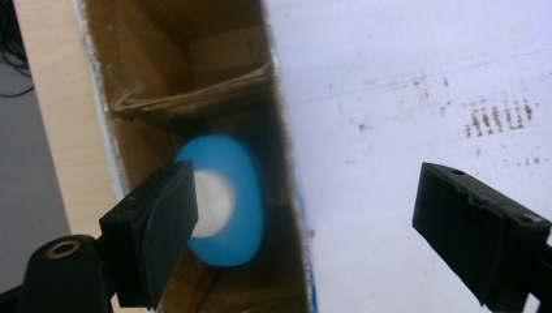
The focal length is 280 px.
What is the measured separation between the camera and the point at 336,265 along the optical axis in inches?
13.02

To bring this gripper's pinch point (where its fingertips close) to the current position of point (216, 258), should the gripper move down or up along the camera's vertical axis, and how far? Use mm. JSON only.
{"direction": "down", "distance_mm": 54}

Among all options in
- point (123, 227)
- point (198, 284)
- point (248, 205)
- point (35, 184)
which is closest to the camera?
point (123, 227)

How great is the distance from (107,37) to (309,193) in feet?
0.783

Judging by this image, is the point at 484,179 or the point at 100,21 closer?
the point at 100,21

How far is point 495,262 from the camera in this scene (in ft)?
0.213

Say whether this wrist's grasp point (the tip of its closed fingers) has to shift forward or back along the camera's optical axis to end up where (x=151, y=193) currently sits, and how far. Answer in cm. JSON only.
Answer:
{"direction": "back", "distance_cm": 3.8}

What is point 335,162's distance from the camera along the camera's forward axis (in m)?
0.322

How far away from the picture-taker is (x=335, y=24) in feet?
1.021

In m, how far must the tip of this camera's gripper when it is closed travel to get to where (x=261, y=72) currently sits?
0.072

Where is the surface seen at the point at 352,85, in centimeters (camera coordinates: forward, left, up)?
(31.5, -8.5, 8.0)

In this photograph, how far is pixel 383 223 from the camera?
1.062 ft

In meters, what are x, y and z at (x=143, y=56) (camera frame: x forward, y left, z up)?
(0.214, 0.101, 0.076)

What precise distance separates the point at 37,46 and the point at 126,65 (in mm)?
269

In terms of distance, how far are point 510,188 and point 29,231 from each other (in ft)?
4.776

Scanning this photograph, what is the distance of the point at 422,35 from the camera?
0.307 m

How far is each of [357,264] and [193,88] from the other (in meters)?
0.275

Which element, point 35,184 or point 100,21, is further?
point 35,184

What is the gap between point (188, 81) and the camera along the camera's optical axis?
0.297 m

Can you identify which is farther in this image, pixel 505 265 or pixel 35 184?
pixel 35 184

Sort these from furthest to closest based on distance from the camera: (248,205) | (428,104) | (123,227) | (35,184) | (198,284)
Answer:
1. (35,184)
2. (428,104)
3. (198,284)
4. (248,205)
5. (123,227)

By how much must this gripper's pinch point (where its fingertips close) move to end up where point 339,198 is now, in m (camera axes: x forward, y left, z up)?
(0.211, -0.063, -0.041)

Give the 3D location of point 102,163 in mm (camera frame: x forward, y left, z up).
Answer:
(354, 220, -9)

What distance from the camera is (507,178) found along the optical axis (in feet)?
1.025

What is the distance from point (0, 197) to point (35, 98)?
0.409 m

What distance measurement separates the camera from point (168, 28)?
10.42 inches

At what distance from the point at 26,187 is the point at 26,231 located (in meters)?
0.172
